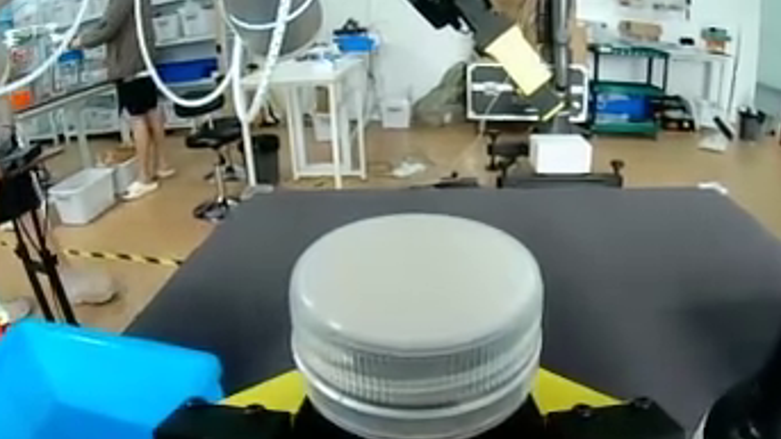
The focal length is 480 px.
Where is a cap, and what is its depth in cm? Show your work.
Position in the image: (413, 305)
Endpoints: (292, 329), (540, 329)
Span in pixels = 540 - 292 = 248 px
Real span ≈ 4.3 cm
Distance = focal length * real span / span in pixels = 480 * 4.3 / 248 = 8.3 cm
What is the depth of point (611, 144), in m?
3.552
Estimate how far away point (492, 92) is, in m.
3.517
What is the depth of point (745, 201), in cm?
244.8
